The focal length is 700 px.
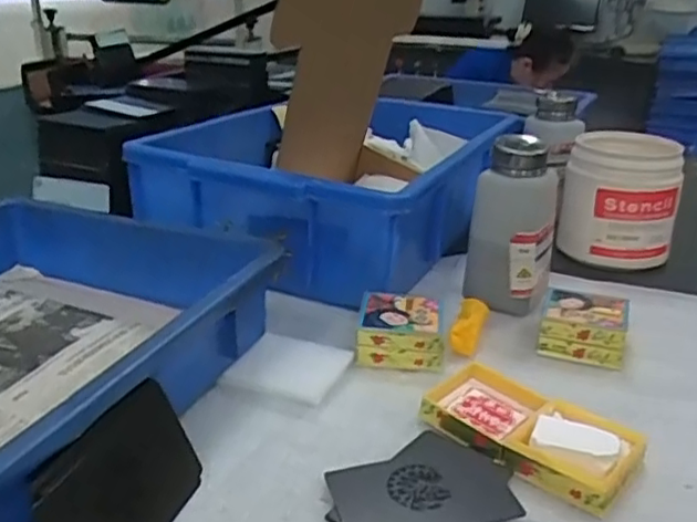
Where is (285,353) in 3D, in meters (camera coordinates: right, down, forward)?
(-0.040, 0.059, 0.450)

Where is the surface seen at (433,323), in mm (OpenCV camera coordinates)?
(54, 40, 448)

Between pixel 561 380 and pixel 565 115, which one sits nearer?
pixel 561 380

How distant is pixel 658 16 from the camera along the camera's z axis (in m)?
2.37

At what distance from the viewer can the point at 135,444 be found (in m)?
0.32

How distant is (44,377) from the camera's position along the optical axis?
0.41m

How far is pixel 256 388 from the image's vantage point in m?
0.42

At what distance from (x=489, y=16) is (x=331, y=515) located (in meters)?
2.62

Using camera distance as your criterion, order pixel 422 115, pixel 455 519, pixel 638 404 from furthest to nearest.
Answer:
pixel 422 115, pixel 638 404, pixel 455 519

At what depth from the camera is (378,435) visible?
0.39m

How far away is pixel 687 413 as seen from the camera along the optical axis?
1.324 ft

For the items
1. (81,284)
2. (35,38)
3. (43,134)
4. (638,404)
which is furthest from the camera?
(35,38)

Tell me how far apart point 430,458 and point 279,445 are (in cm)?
8.1

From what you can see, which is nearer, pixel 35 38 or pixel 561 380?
pixel 561 380

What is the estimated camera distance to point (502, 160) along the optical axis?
0.48 meters

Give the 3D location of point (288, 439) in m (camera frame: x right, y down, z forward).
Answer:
(-0.033, 0.097, 0.383)

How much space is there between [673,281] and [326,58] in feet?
1.19

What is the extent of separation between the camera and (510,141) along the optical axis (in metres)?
0.49

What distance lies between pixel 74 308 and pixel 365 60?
0.33 m

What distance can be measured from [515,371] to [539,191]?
130 mm

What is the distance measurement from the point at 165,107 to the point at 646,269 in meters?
0.47

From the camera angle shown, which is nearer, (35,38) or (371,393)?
(371,393)

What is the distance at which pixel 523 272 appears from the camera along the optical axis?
0.50 m
